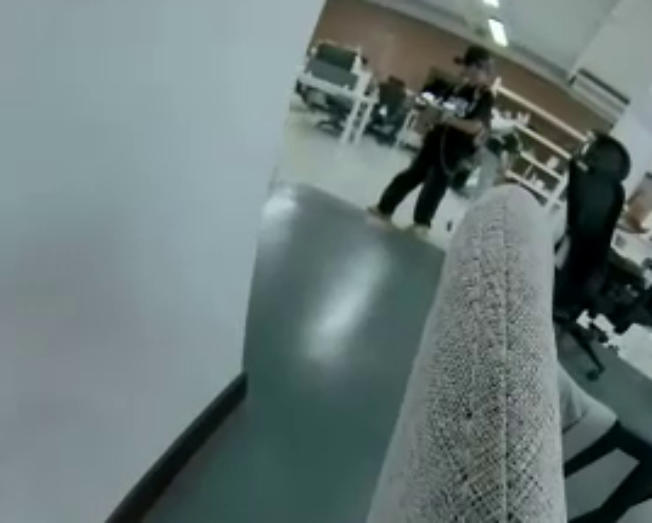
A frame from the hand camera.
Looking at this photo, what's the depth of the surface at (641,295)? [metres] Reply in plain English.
The surface at (641,295) is at a depth of 1.31 meters.

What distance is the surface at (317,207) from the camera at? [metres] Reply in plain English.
The surface at (317,207) is at a depth of 2.45 meters.

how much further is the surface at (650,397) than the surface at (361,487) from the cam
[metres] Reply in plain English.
The distance from the camera to the surface at (650,397) exceeds that to the surface at (361,487) by 0.77 meters.

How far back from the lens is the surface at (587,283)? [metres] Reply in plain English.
The camera is separated from the surface at (587,283) by 1.39 meters.

